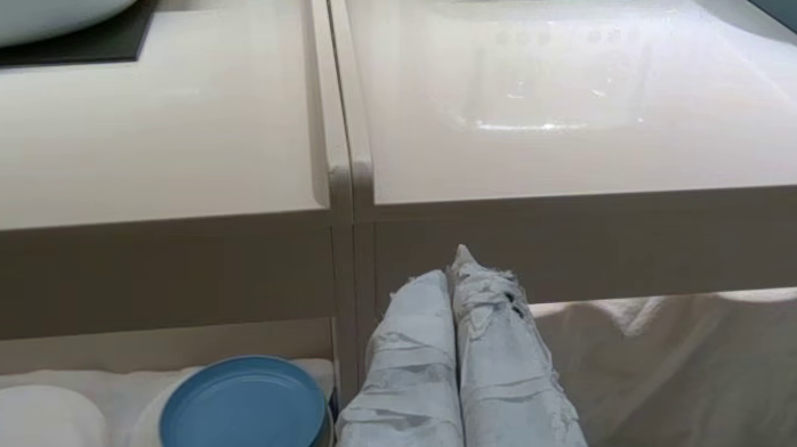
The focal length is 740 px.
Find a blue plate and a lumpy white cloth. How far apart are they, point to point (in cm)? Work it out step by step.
Blue plate: at (243, 415), depth: about 87.6 cm
Lumpy white cloth: at (750, 396), depth: about 82.6 cm
Difference across the image: about 58.0 cm
Depth difference = 87.6 - 82.6 = 5.0 cm
Distance = sqrt(difference across the image^2 + depth difference^2) = sqrt(58.0^2 + 5.0^2) = 58.2 cm
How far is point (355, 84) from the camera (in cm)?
56.7
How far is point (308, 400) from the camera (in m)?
0.871
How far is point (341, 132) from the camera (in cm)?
51.1
